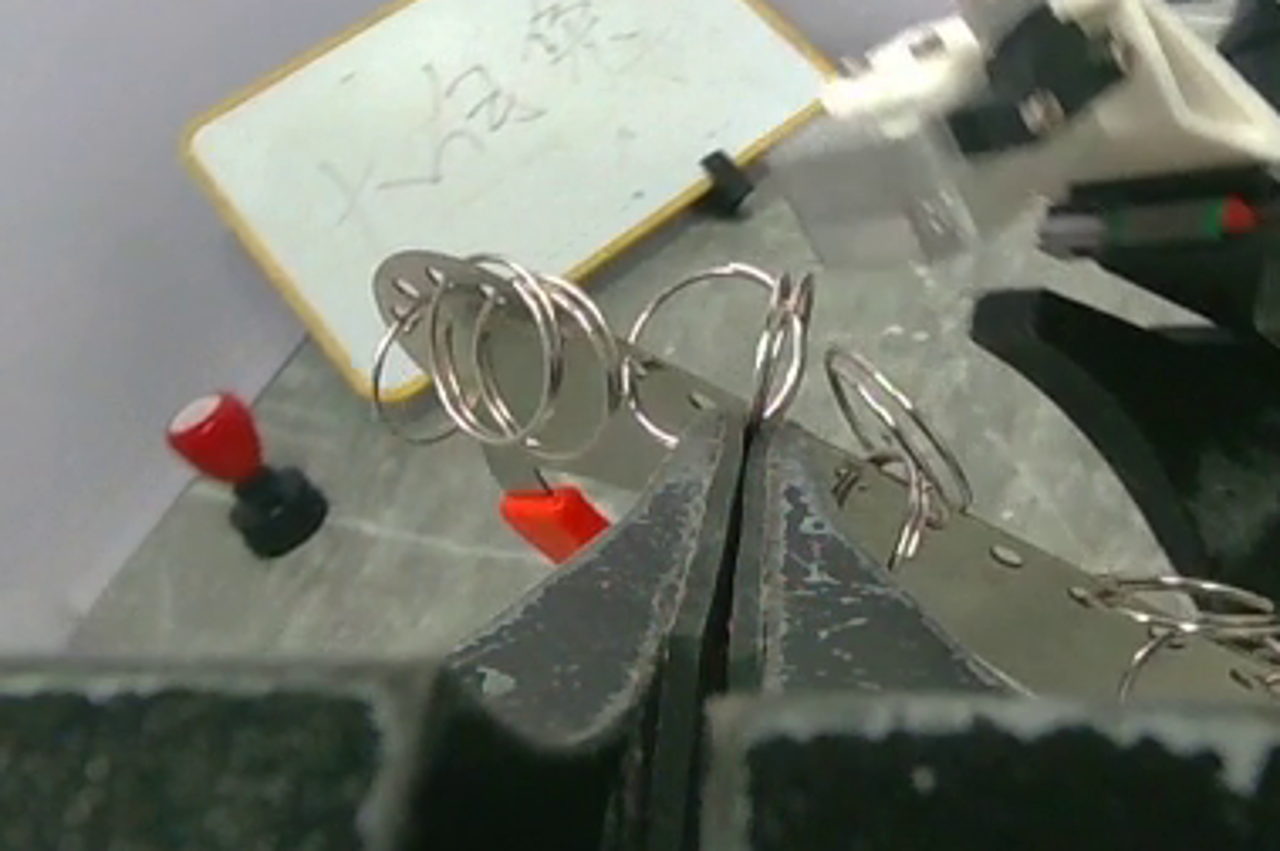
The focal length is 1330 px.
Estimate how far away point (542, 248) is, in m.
0.668
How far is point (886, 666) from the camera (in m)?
0.080
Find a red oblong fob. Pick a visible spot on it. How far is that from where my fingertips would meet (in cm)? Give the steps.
Where the fingertips would meet: at (818, 463), depth ≈ 14.9 cm
Red oblong fob: at (214, 437), depth ≈ 57.5 cm
Ahead = object depth − fingertip depth = 57.5 − 14.9 = 42.6 cm
Right of the fingertips ≈ -26.0 cm
Down from the fingertips ≈ 4.3 cm
Total distance = √(ahead² + right² + down²) = √(42.6² + (-26.0)² + 4.3²) = 50.1 cm
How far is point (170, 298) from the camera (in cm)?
72.0
